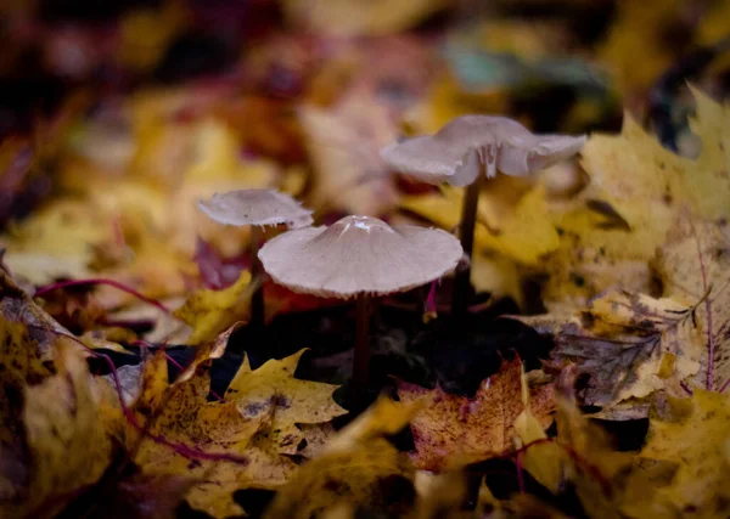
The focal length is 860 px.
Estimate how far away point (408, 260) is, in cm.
16.3
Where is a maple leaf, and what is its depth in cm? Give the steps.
Location: (624, 345)
Endpoints: (517, 319), (702, 350)
Size in pixels = √((702 − 517)² + (350 − 319)²) = 188 px
Actual size ≈ 4.0 cm
Depth = focal length × actual size / size in pixels = 860 × 4.0 / 188 = 18.3 cm
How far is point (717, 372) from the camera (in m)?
0.17
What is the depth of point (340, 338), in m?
0.20
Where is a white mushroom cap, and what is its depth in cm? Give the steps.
Location: (359, 258)
Endpoints: (262, 263), (461, 253)
Size in pixels = √((461 − 262)² + (263 − 253)²) = 199 px
Actual size ≈ 3.8 cm
Depth = focal length × actual size / size in pixels = 860 × 3.8 / 199 = 16.4 cm
